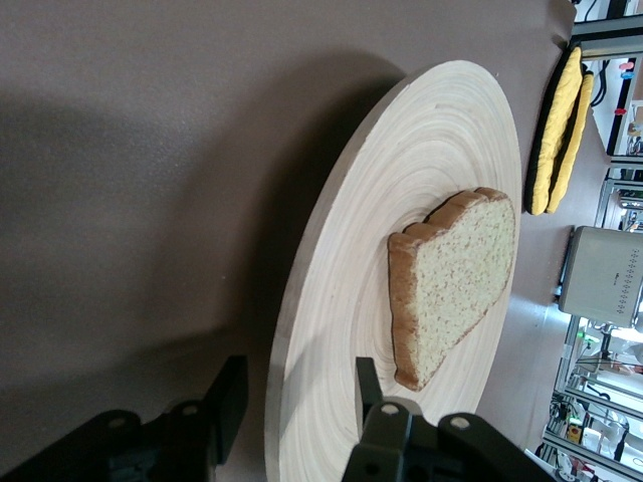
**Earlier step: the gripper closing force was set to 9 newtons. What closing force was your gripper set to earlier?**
It was set to 9 newtons.

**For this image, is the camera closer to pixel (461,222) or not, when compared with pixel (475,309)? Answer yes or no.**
Yes

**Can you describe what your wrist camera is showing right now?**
A slice of bread rests on a round, pale wooden board with visible grain rings, and the black fingers of my gripper are at the edge of the view. The board sits on a brownish-grey surface. Beyond it are a yellow and black item, a light grey box, and some metal framing with cables.

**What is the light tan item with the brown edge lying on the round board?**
It is a slice of bread with a brown crust.

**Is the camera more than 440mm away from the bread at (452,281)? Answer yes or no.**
No

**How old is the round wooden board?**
I can't tell from the photo.

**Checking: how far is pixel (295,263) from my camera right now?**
136mm

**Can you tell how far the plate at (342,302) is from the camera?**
196mm

